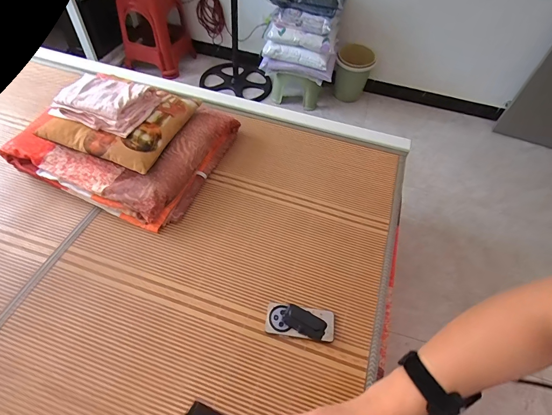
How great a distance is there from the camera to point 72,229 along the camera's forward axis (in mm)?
981

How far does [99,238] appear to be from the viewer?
3.203 feet

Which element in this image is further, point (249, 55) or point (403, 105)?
point (249, 55)

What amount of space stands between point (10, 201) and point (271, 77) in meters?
1.863

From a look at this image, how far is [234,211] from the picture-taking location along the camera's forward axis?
109.2 centimetres

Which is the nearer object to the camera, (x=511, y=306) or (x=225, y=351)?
(x=511, y=306)

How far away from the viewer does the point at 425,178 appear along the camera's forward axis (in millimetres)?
1820

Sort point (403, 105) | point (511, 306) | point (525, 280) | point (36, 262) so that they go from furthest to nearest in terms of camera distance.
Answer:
point (403, 105)
point (525, 280)
point (36, 262)
point (511, 306)

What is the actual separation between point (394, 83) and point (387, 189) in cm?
150.9

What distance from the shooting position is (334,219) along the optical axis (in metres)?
1.077

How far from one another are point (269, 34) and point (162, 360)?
206.0cm

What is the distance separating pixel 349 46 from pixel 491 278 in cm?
183.1

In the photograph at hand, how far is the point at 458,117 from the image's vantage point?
2184 millimetres

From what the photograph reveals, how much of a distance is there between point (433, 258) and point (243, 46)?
213.3cm

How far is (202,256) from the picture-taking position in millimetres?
980

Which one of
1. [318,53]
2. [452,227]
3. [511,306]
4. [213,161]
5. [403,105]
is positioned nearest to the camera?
[511,306]

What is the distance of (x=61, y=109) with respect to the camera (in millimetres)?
1026

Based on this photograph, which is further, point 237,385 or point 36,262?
point 36,262

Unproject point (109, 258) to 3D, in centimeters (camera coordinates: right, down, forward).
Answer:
(-48.0, 14.8, 94.0)

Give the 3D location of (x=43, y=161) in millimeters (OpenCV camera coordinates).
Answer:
(-735, -144, 1030)

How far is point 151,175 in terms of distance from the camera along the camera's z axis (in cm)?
100.4

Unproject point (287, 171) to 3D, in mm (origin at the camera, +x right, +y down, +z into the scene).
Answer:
(43, -134, 1205)

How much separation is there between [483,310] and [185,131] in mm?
1042
